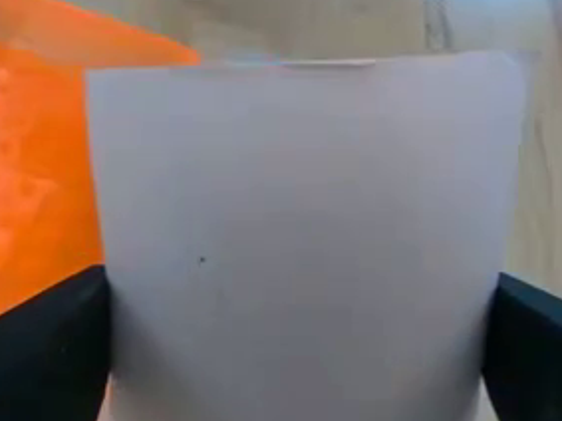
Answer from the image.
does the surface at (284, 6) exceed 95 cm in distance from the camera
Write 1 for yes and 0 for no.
0

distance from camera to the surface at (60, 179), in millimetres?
~286 mm.

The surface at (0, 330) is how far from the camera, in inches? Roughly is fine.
~3 in.

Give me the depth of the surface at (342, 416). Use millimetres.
~94 mm.

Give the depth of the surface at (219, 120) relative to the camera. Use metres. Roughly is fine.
~0.09 m.

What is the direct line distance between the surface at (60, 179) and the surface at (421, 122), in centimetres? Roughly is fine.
~23 cm.

